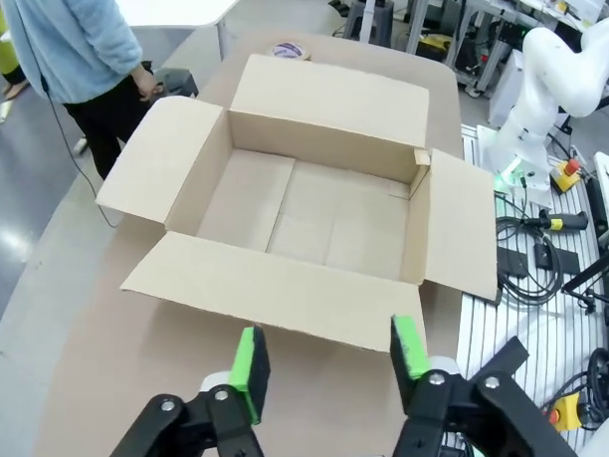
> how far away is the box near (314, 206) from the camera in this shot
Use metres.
Maybe 0.619 metres.
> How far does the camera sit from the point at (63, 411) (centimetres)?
Approximately 41.3 centimetres.
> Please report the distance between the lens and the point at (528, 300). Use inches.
Around 26.6 inches.
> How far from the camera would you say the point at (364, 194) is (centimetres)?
Depth: 63.8 centimetres.
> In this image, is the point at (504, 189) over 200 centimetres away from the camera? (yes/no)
No.
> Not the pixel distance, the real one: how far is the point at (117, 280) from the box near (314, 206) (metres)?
My estimate is 0.355 metres.
